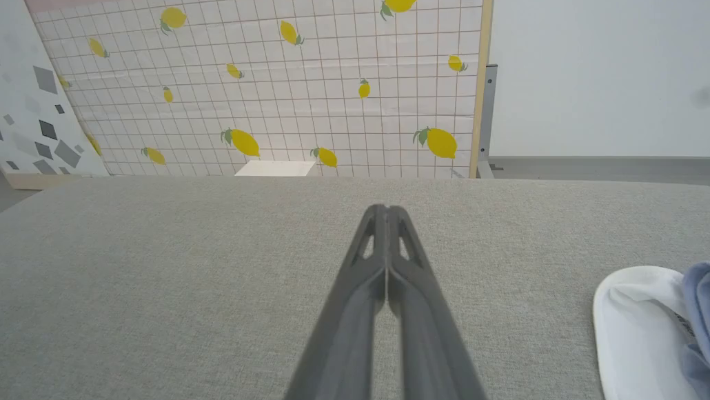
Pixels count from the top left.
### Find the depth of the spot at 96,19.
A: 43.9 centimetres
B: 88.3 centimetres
B

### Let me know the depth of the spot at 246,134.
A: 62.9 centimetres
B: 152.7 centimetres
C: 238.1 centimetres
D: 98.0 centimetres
D

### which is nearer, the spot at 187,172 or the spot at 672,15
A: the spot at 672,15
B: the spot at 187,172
A

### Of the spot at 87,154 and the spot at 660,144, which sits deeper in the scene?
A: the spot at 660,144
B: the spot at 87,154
B

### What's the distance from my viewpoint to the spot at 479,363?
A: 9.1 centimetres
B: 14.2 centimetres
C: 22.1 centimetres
C

